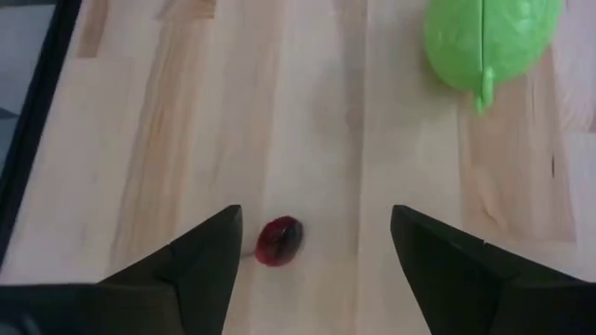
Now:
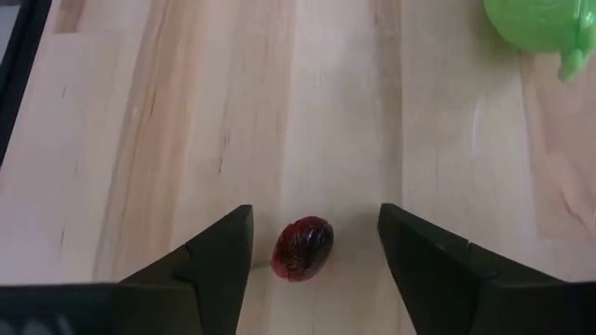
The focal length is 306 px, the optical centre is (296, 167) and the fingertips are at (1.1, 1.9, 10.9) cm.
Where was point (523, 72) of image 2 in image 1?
[459, 103]
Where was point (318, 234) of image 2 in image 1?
[290, 230]
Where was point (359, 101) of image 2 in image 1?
[331, 122]
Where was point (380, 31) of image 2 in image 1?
[348, 65]
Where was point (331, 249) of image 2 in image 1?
[301, 242]
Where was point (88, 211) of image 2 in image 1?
[105, 211]
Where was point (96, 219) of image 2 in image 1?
[112, 217]
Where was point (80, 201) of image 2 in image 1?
[99, 202]
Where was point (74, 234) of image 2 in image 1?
[94, 230]
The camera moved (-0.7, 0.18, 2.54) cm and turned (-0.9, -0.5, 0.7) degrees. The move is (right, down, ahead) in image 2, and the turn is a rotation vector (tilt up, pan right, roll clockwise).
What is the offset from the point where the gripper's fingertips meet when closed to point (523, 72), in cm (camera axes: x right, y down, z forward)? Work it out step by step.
Same point in image 1: (459, 103)
Lens distortion: small
Without the rotation = (459, 103) rotated by (0.9, 0.5, -0.7) degrees = (462, 96)
Parallax in x = 462 − 523 = -61 px
Pixels from centre = 462 − 296 = 166 px
Depth = (focal length × move right − pixels from centre × move ahead) / parallax = (306 × (-0.7) − 166 × 2.54) / (-61) = (-214.2 − 421.64) / (-61) = -635.84 / (-61) = 10.4 cm
Right of the camera ≈ 7.9 cm
Down from the camera ≈ -3.3 cm
Offset = (right, down, depth) − fingertips = (7.9, -3.3, 10.4) − (1.1, 1.9, 10.9) = (6.8, -5.2, -0.5) cm
Between the fingers? no
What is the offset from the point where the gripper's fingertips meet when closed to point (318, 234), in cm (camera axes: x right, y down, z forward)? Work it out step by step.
Same point in image 1: (290, 230)
Lens distortion: small
Without the rotation = (290, 230) rotated by (0.9, 0.5, -0.7) degrees = (293, 225)
Parallax in x = 293 − 318 = -25 px
Pixels from centre = 293 − 296 = -3 px
Depth = (focal length × move right − pixels from centre × move ahead) / parallax = (306 × (-0.7) − (-3) × 2.54) / (-25) = (-214.2 − (-7.62)) / (-25) = -206.58 / (-25) = 8.3 cm
Right of the camera = (x − centre x) × depth / focal length = (318 − 296) × 8.3 / 306 = 0.6 cm
Down from the camera = (y − centre y) × depth / focal length = (234 − 167) × 8.3 / 306 = 1.8 cm
Offset = (right, down, depth) − fingertips = (0.6, 1.8, 8.3) − (1.1, 1.9, 10.9) = (-0.5, -0.1, -2.6) cm
Between the fingers? yes
